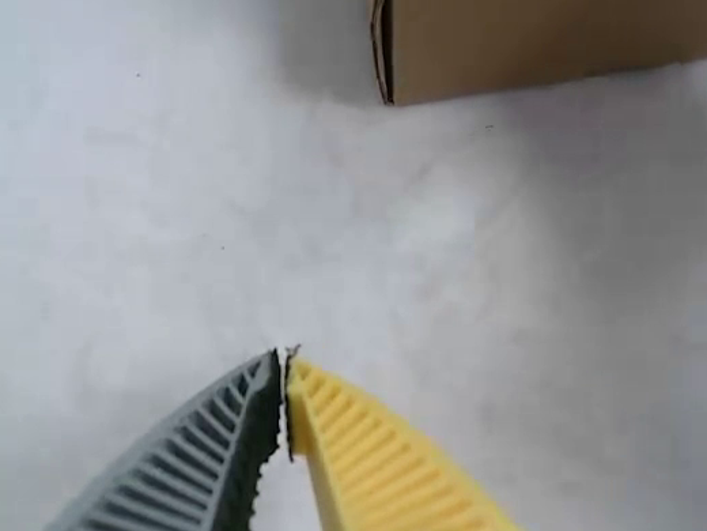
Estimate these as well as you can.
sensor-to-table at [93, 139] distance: 0.215 meters.
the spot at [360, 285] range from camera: 0.185 meters.
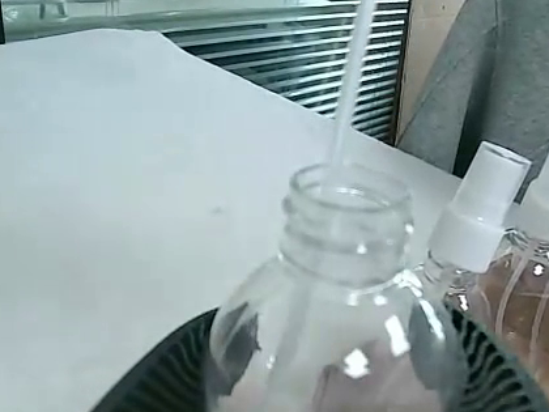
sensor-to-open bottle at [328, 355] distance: 0.096 meters.
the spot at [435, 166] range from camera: 0.588 meters.
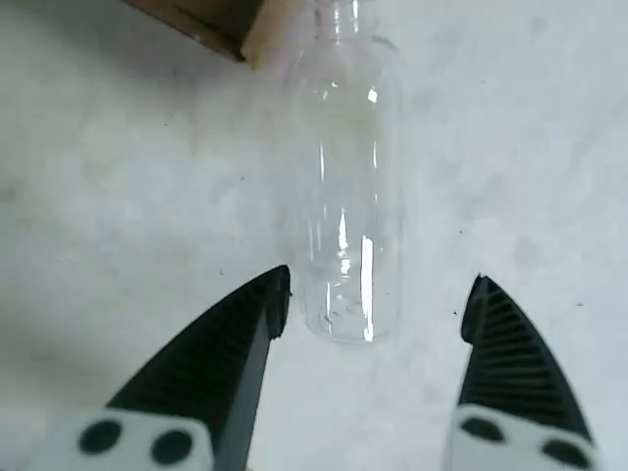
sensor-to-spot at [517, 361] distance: 0.095 meters.
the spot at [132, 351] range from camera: 0.198 meters.
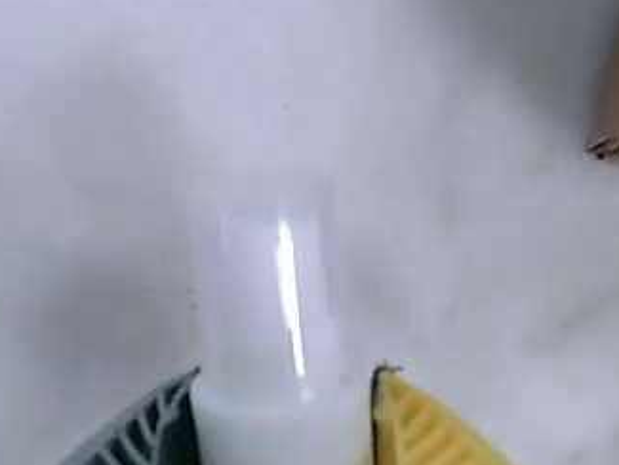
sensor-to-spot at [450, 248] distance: 0.152 meters.
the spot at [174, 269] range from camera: 0.147 meters.
